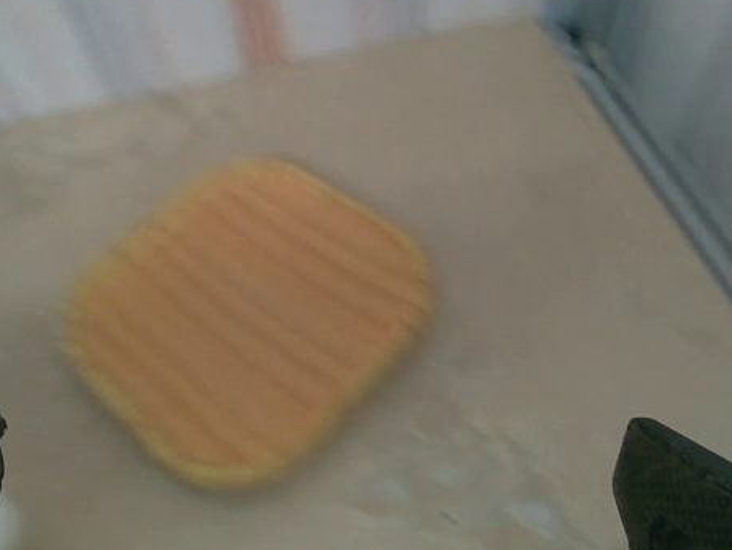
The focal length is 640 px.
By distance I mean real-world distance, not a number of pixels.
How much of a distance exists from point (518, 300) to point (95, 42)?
0.390 m

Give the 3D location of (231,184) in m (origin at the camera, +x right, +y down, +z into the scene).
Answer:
(-0.097, -0.065, 0.445)

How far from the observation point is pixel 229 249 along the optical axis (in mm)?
423

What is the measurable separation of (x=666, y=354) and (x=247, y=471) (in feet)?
0.792

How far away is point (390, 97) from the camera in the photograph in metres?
0.516

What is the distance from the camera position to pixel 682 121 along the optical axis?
0.496m

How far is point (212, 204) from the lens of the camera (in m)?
0.439

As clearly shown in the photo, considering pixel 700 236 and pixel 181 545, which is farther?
pixel 700 236

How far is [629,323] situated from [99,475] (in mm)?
318

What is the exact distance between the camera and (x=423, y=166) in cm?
47.0

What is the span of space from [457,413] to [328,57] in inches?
13.36

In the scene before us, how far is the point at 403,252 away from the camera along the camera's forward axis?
0.399m

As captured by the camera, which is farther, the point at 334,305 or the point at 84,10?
the point at 84,10

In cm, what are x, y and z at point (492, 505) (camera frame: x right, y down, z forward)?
(6.3, 11.6, 33.6)

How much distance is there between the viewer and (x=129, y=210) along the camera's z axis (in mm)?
463

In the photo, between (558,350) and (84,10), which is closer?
(558,350)

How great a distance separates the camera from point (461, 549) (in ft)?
1.067

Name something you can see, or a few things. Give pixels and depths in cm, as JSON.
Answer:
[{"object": "tray", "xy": [250, 318], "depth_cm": 39.4}]
